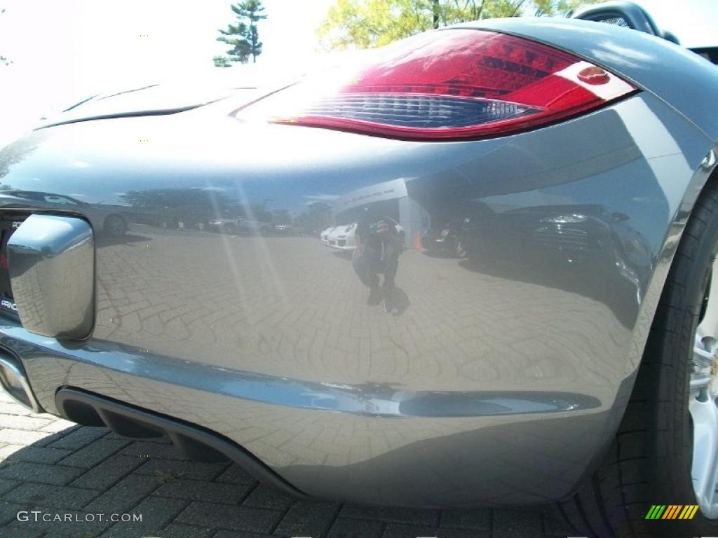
### How far is the taillight lens at (447,89) from me, looking through this camera?
A) 146.1 cm
B) 206.2 cm
C) 103.5 cm
C) 103.5 cm

